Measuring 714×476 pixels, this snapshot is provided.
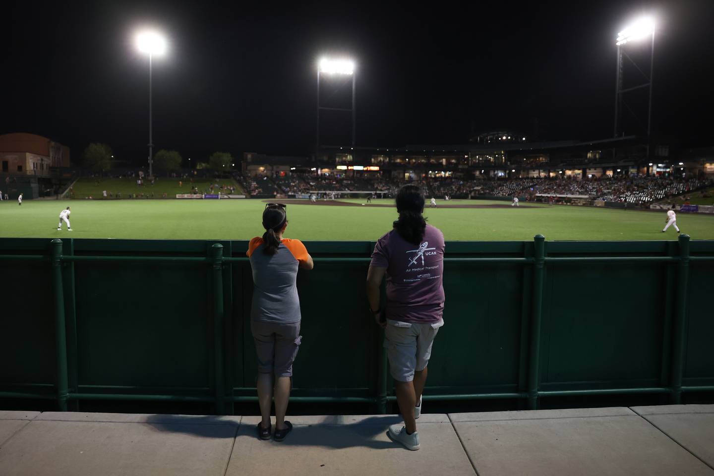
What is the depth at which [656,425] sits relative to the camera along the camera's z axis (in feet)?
13.4

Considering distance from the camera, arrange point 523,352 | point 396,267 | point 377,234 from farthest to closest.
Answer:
point 377,234 > point 523,352 > point 396,267

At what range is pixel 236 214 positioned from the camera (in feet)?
110

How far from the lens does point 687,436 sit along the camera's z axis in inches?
153

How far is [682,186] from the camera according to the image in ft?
185

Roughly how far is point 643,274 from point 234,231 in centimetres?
1881

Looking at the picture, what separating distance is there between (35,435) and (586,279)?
16.0 feet

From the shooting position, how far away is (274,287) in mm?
3754

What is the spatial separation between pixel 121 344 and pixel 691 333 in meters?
5.33

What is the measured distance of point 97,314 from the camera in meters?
4.34

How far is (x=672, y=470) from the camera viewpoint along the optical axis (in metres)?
3.40

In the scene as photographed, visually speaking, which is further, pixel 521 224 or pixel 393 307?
pixel 521 224

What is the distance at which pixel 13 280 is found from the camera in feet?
14.1

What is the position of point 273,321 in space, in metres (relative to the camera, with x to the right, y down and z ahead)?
(-0.65, 0.65, 3.75)

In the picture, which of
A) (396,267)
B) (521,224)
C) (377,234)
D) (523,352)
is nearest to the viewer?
(396,267)

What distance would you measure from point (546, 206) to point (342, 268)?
54.3m

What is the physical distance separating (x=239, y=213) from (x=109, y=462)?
106ft

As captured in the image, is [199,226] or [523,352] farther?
[199,226]

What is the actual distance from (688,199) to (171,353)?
188 feet

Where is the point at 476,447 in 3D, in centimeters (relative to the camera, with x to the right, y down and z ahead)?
(92, 162, 372)

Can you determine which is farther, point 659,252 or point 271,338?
point 659,252

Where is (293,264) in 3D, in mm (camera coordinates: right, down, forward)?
(-502, 209, 3793)

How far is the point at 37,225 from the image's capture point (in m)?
24.4
